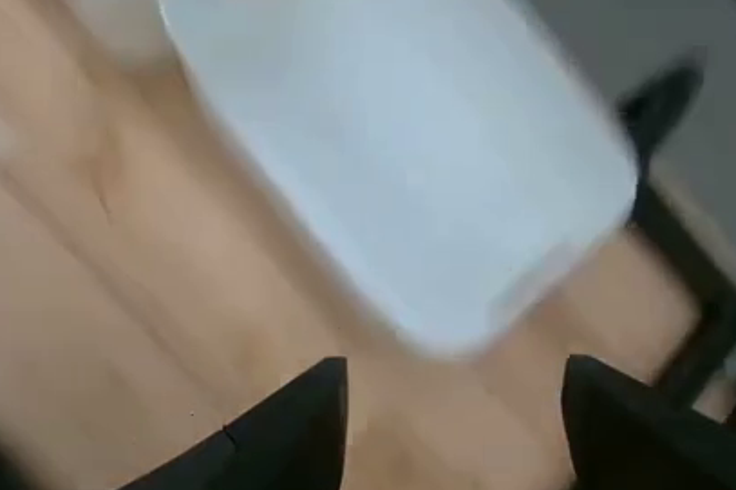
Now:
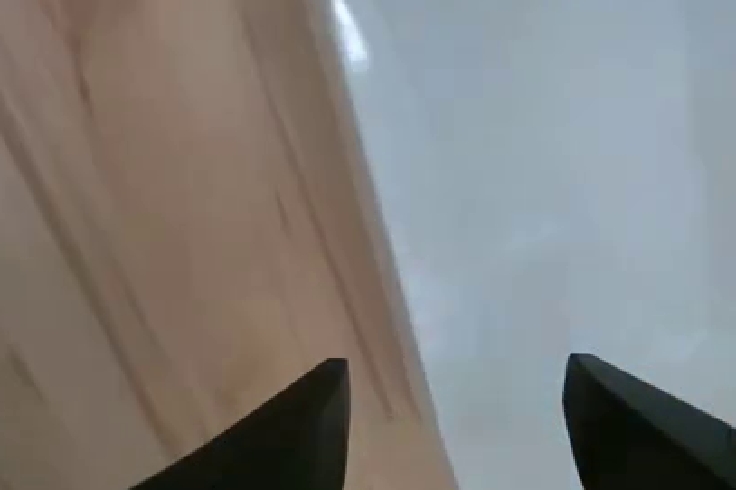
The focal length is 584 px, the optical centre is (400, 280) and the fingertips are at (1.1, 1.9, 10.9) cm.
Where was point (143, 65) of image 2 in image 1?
[138, 190]
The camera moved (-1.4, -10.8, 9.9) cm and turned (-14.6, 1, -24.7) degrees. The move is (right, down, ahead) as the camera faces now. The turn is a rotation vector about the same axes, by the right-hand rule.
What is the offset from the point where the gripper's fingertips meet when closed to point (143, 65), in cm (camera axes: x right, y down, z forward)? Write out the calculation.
In image 1: (138, 190)
Lens distortion: small
Without the rotation = (138, 190) rotated by (14.6, -1, 24.7) degrees = (201, -89)
Parallax in y = -89 - 65 = -154 px
Pixels from centre = -89 - 280 = -369 px
Depth = (focal length · move down - pixels from centre · move ahead) / parallax = (584 · (-10.8) - (-369) · 9.9) / (-154) = (-6307.2 - (-3653.1)) / (-154) = -2654.1 / (-154) = 17.2 cm
Right of the camera = (x - centre x) · depth / focal length = (143 - 400) · 17.2 / 584 = -7.6 cm
Down from the camera = (y - centre y) · depth / focal length = (65 - 280) · 17.2 / 584 = -6.3 cm
From the fingertips = (right, down, depth) - fingertips = (-7.6, -6.3, 17.2) - (1.1, 1.9, 10.9) = (-8.7, -8.2, 6.3) cm
Between the fingers? no
